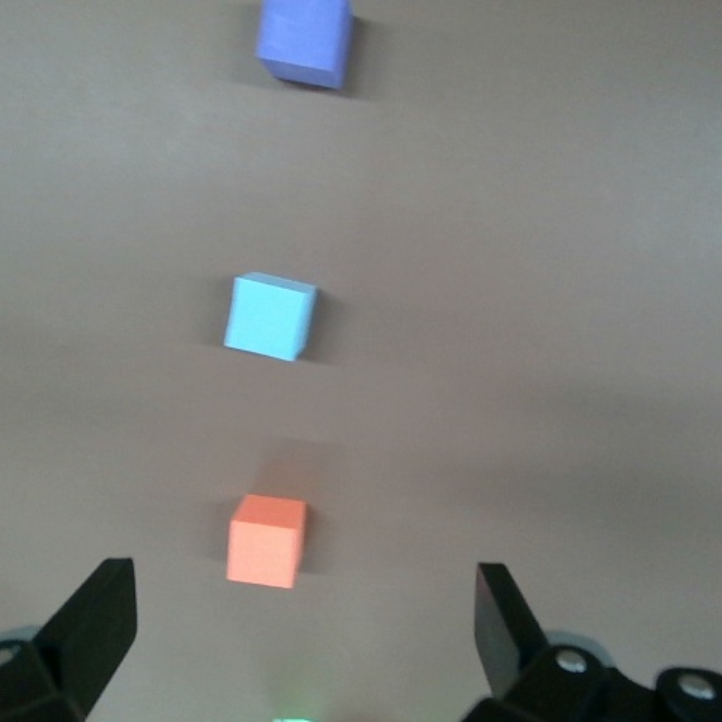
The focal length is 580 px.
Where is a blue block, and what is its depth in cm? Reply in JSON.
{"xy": [304, 33], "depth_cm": 43.8}
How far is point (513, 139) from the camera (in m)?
0.499
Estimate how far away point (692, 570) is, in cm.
58.0
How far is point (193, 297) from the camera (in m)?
0.551
